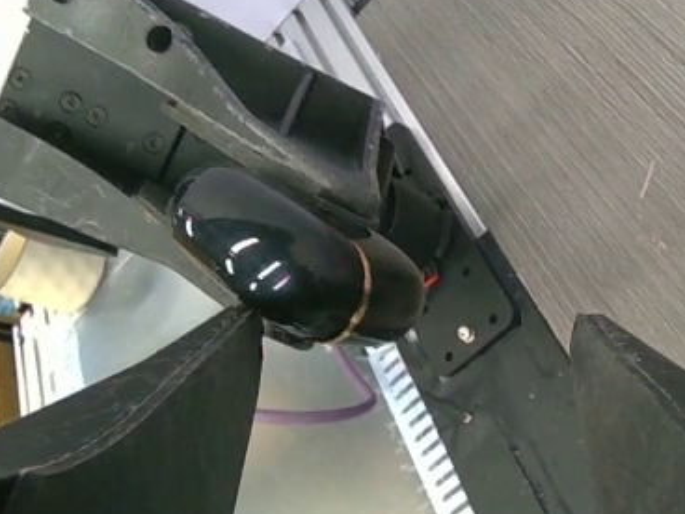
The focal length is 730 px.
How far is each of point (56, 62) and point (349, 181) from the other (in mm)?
109

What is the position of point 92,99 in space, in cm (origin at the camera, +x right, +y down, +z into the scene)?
(-7.3, -4.6, 22.2)

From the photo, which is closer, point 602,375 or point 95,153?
point 602,375

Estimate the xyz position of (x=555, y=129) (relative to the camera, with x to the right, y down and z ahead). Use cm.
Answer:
(14.0, -8.4, 46.5)

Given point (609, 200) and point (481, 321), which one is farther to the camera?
point (481, 321)

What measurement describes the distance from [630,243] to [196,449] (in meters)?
0.356

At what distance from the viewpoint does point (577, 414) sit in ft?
1.336

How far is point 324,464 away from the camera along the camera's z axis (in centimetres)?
53.4

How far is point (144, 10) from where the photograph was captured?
0.196 meters

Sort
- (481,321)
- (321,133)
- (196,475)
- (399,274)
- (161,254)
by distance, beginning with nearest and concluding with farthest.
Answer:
(196,475)
(399,274)
(161,254)
(321,133)
(481,321)

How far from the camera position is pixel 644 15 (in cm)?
43.8

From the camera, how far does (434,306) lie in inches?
19.21

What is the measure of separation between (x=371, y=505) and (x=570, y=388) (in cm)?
16.5

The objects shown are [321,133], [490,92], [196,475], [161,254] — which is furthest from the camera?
[490,92]

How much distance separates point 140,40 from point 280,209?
81 millimetres

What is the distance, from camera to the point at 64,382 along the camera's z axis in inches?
32.49

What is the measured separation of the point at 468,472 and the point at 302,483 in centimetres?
14.9

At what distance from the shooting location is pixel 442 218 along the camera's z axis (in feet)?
1.585

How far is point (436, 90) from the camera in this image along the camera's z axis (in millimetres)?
550

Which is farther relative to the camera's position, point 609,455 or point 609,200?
point 609,200

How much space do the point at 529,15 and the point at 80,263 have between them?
532 millimetres

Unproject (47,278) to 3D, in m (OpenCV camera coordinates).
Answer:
(-0.299, 0.021, 0.781)

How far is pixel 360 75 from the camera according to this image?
0.615 meters
